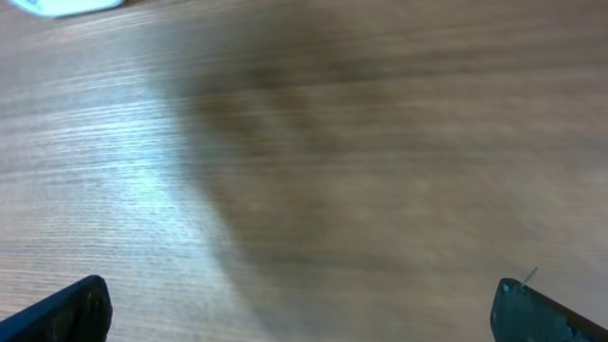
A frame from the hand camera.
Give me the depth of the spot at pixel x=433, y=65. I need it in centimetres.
Around 20.6 cm.
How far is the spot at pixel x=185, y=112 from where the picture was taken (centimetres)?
Looks like 25.1 cm.
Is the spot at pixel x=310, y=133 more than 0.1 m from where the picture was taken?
yes
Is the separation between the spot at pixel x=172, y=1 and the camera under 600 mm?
yes
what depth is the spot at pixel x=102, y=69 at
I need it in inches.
Estimated at 10.8 in.
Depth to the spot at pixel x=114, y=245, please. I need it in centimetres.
It's about 26.0 cm away.
